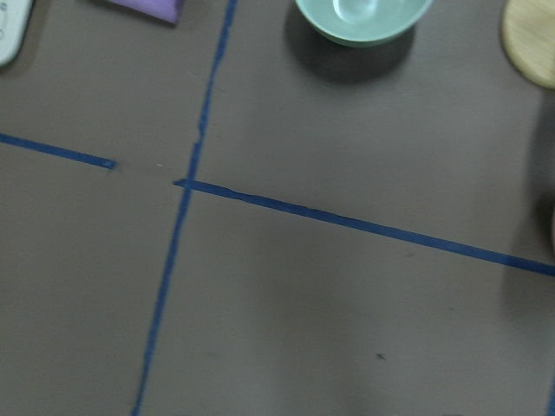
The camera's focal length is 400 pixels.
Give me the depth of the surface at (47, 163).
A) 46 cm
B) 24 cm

A)

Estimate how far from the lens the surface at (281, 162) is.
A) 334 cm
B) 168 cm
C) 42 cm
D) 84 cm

C)

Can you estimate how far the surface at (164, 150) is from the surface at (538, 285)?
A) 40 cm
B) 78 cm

A)

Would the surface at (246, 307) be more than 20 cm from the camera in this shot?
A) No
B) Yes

B)

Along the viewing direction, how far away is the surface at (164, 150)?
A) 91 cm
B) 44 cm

B)

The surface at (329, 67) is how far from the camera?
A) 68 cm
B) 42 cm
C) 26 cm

B)

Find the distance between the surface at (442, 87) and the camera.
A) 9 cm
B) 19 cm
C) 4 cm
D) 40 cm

D)

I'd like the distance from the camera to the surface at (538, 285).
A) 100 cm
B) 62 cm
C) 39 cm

C)

